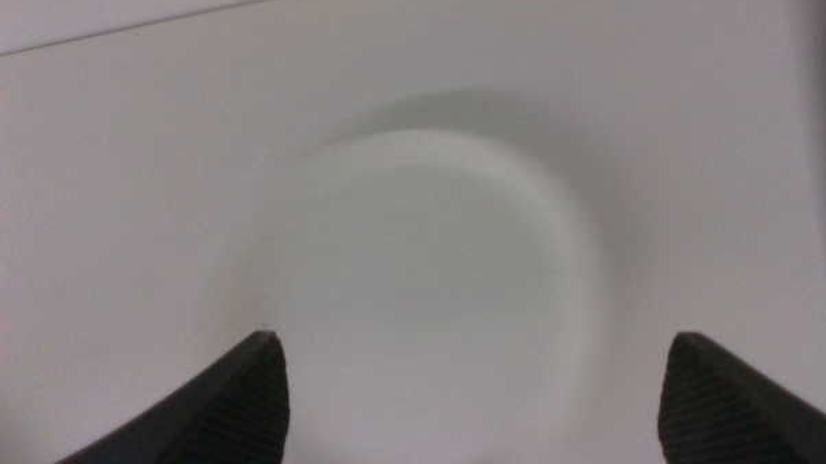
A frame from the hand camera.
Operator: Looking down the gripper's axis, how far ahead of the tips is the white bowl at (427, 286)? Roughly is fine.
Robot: 18 centimeters
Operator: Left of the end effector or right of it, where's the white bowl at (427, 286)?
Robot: Left
